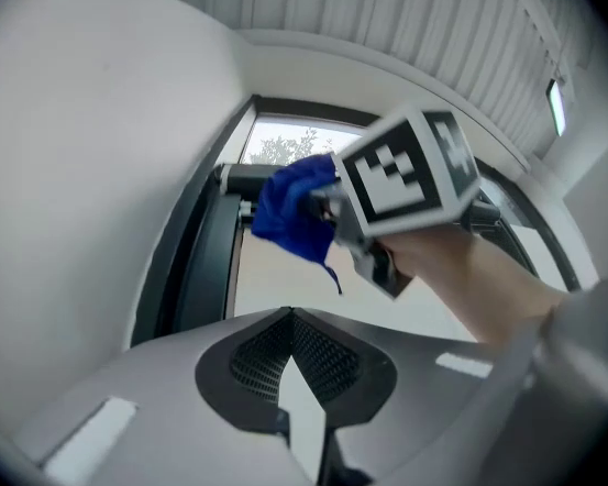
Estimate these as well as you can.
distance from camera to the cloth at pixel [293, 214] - 0.195 metres
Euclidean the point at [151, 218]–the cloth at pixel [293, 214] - 0.171 metres
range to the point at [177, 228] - 0.171 metres
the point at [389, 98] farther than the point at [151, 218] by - 0.635 metres
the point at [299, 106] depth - 0.792 metres
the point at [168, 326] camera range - 0.126 metres
